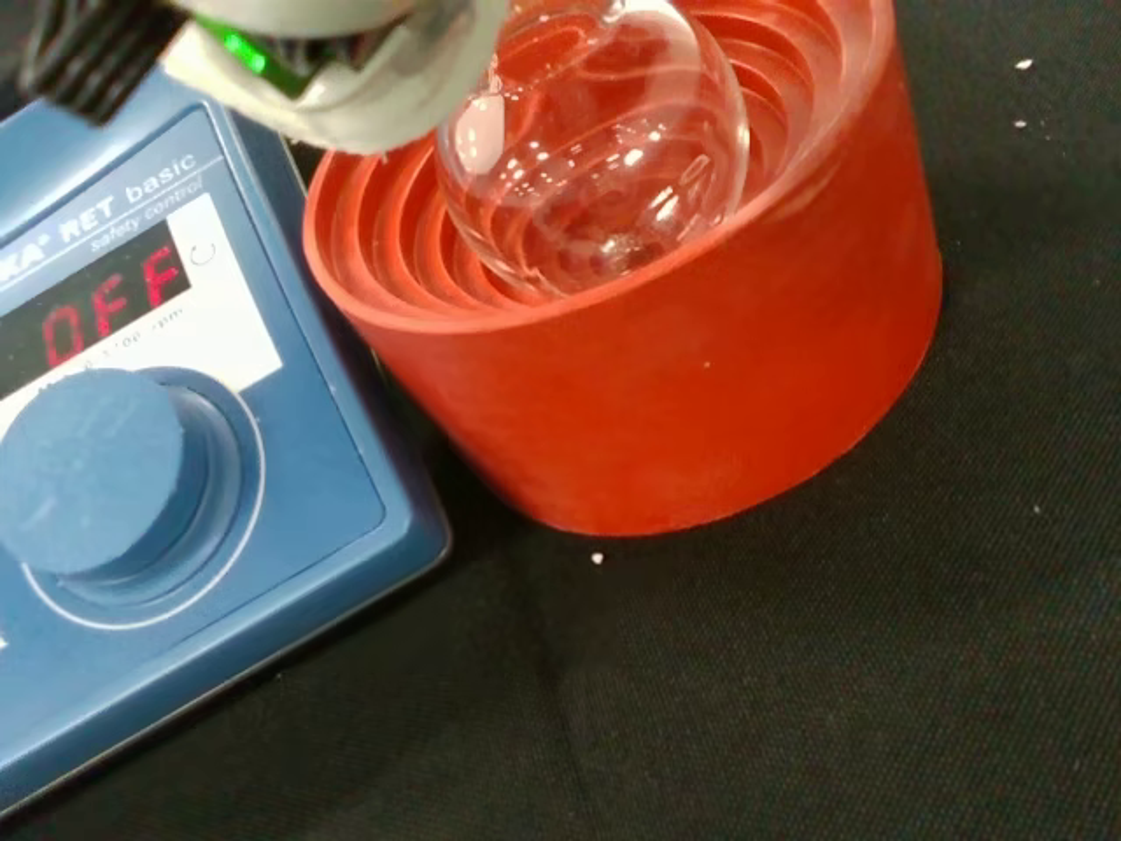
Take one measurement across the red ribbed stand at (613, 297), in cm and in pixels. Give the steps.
True size ~ 8.2 cm
Opposite edges: (408, 388), (919, 164)
Size in the image = sqrt((919 - 408)**2 + (388 - 164)**2) = 558 px
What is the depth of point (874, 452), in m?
0.160
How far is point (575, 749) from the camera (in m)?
0.148
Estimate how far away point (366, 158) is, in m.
0.185
